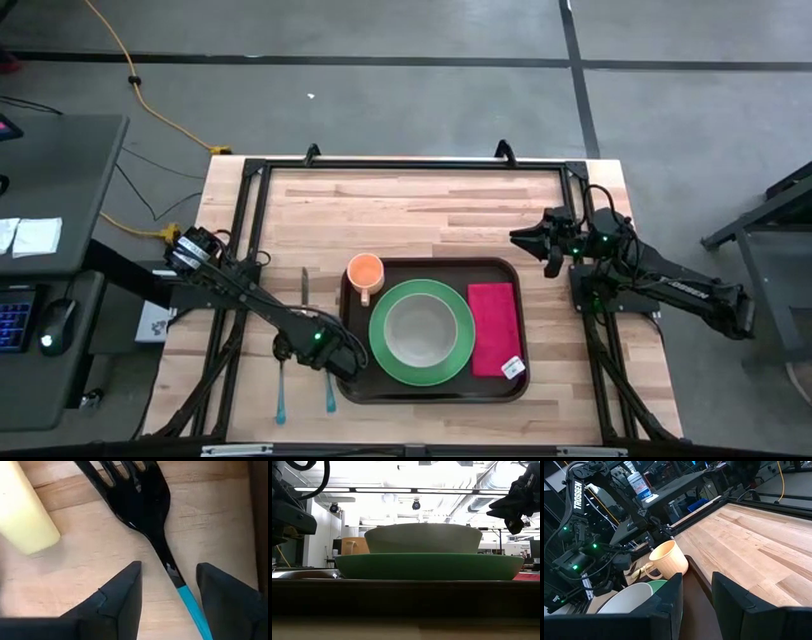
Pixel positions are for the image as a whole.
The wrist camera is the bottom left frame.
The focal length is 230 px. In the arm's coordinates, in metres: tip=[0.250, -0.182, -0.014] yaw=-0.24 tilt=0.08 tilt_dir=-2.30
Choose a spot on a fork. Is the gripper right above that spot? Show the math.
Fork: pixel (130, 495)
Where the gripper would land: (174, 573)
Offset right in the image ≈ -0.019 m
Offset up in the image ≈ 0.039 m
Image right, in the arm's axes = (cos(yaw), sin(yaw)) = (cos(-0.24), sin(-0.24)) = (0.971, -0.238)
Image up, in the arm's axes = (-sin(yaw), cos(yaw)) = (0.238, 0.971)
Move = offset right * image right + offset up * image up = -0.019 * (0.971, -0.238) + 0.039 * (0.238, 0.971) = (-0.009, 0.042) m
Target = tip + move = (0.250, -0.182) + (-0.009, 0.042) = (0.241, -0.140) m
Distance to move = sqrt((-0.009)^2 + 0.042^2) = 0.043 m
Lined up (within 0.02 m)? 0.043 >= 0.02, so no
